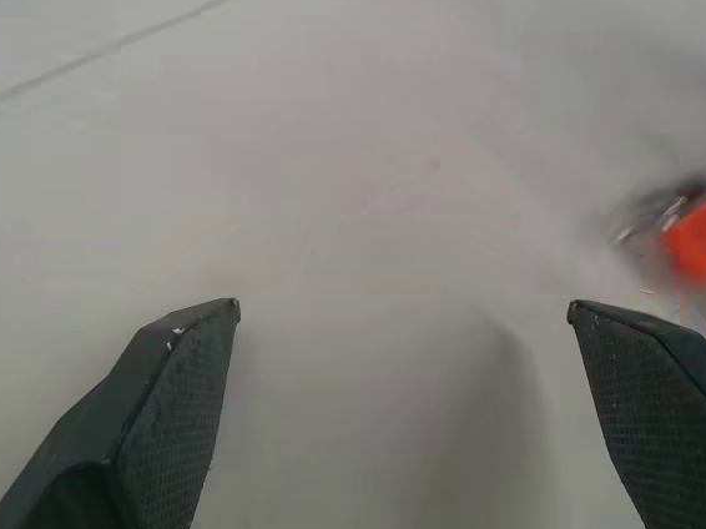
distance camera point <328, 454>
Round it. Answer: 9 centimeters
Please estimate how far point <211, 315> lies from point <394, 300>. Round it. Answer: 5 centimeters
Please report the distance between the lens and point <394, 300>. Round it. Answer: 12 centimeters
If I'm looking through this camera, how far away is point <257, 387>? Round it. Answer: 10 centimeters
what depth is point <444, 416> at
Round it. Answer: 10 centimeters
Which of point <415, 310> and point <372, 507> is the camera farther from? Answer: Point <415, 310>
